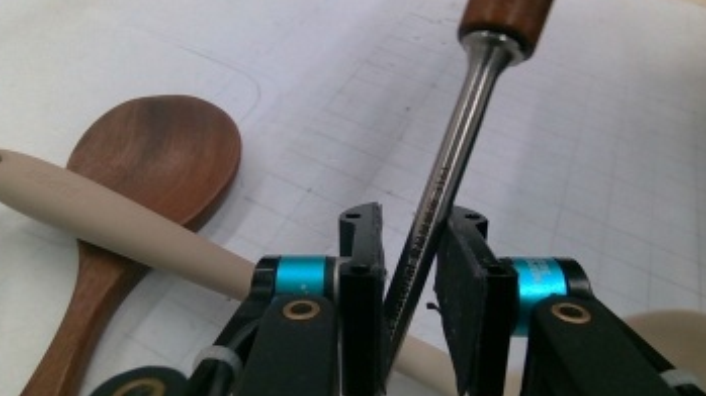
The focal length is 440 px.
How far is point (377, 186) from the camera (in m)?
0.23
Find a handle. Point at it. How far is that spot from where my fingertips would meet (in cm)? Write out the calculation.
Where the fingertips would meet: pixel (403, 248), depth ≈ 11.4 cm
Handle: pixel (37, 186), depth ≈ 16.5 cm
Forward = object depth - fingertip depth = 16.5 - 11.4 = 5.1 cm
Right of the fingertips ≈ -13.4 cm
Down from the fingertips ≈ -2.0 cm
Straight-line distance = sqrt(forward^2 + right^2 + down^2) = sqrt(5.1^2 + (-13.4)^2 + (-2.0)^2) = 14.5 cm
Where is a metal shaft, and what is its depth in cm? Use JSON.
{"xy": [492, 49], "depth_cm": 9.6}
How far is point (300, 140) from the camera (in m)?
0.24
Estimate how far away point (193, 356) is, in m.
0.16
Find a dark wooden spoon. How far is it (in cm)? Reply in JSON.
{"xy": [158, 150], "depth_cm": 21.2}
